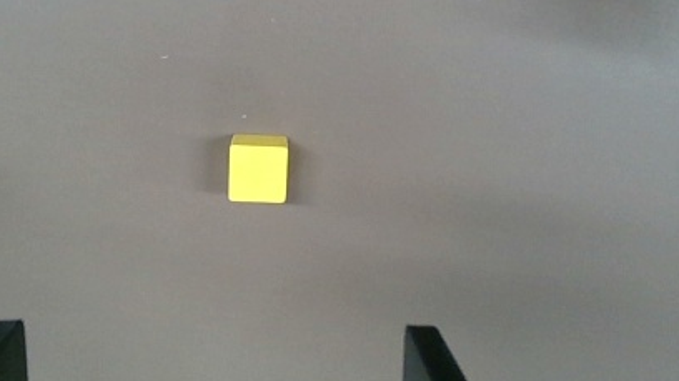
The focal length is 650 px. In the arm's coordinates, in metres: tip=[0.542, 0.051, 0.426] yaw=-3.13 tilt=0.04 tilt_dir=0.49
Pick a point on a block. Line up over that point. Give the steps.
Block: at (260, 168)
Spot straight below the gripper: (264, 108)
Gap right in the picture ≈ -0.004 m
Gap up in the picture ≈ -0.045 m
Picture right, in the arm's axes = (cos(yaw), sin(yaw)) = (cos(-3.13), sin(-3.13)) = (-1.000, -0.012)
Picture up, in the arm's axes = (-sin(yaw), cos(yaw)) = (0.012, -1.000)
Move = gap right × picture right + gap up × picture up = -0.004 × (-1.000, -0.012) + (-0.045) × (0.012, -1.000) = (0.003, 0.045) m
New position = tip + move = (0.542, 0.051) + (0.003, 0.045) = (0.545, 0.096) m
Length of the move = √(0.003² + 0.045²) = 0.045 m
Lined up already (within 0.02 m)? 0.045 ≥ 0.02, so no
